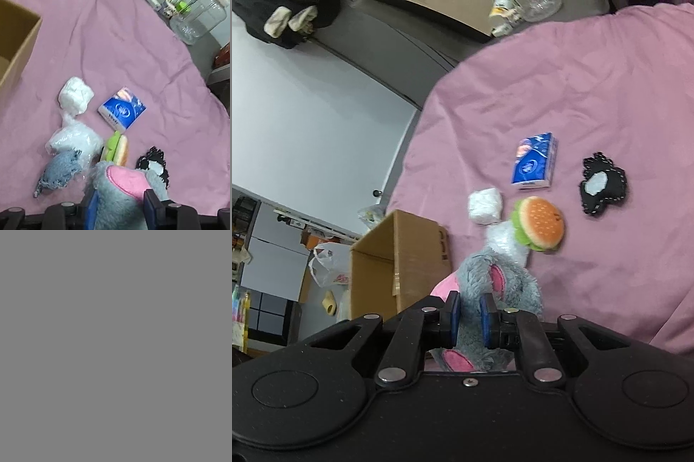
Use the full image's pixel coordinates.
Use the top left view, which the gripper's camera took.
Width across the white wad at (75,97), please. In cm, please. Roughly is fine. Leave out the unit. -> 4
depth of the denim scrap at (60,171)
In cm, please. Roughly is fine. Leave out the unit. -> 24
